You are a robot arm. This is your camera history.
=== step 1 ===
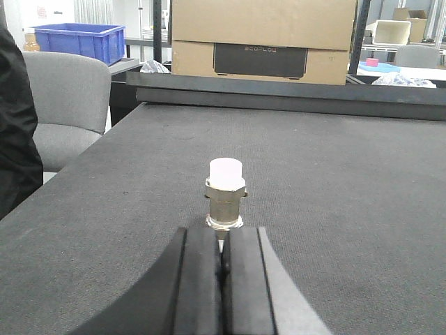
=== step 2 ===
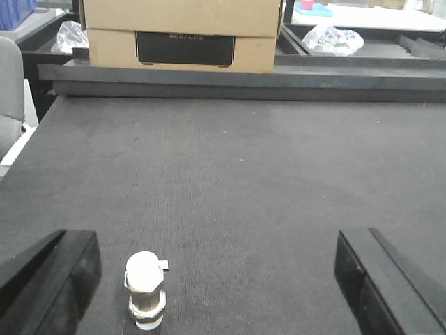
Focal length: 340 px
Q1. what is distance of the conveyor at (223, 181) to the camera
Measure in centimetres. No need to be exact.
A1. approximately 62 cm

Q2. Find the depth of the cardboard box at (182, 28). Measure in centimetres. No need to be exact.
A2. approximately 82 cm

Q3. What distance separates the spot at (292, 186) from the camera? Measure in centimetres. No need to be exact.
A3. approximately 62 cm

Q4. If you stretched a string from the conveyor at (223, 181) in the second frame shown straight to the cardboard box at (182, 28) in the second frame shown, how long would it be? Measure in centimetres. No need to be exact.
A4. approximately 41 cm

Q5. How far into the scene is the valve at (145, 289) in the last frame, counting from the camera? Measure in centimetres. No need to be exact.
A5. approximately 34 cm

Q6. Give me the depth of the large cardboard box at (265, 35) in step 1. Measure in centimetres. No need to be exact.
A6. approximately 87 cm

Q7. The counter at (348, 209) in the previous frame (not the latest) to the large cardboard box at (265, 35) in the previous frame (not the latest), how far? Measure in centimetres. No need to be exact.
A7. approximately 56 cm

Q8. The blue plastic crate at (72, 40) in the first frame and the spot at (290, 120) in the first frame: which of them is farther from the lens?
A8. the blue plastic crate at (72, 40) in the first frame

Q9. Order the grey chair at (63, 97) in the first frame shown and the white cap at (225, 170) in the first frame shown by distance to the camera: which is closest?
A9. the white cap

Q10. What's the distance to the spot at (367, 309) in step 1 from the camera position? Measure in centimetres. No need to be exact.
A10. approximately 29 cm

